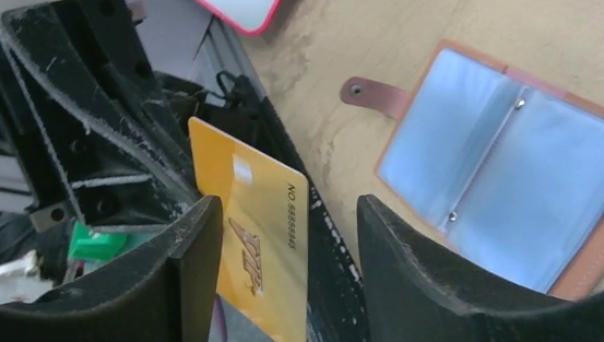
<question>How far back from the lens is the spot at 407,321? Round it.</question>
<answer>0.08 m.</answer>
<question>What's the depth of the spot at 156,23 in this frame? Round it.</question>
<answer>0.69 m.</answer>
<question>what depth is the gold credit card at pixel 261,232 at
Round it.</question>
<answer>0.16 m.</answer>
<question>i need the depth for the spot at 241,246
Round it.</question>
<answer>0.17 m.</answer>
<question>What's the 3D distance the gold credit card at pixel 261,232 to the spot at 405,290? Round it.</question>
<answer>0.08 m.</answer>
<question>the depth at the spot at 405,290? Round it.</question>
<answer>0.08 m.</answer>
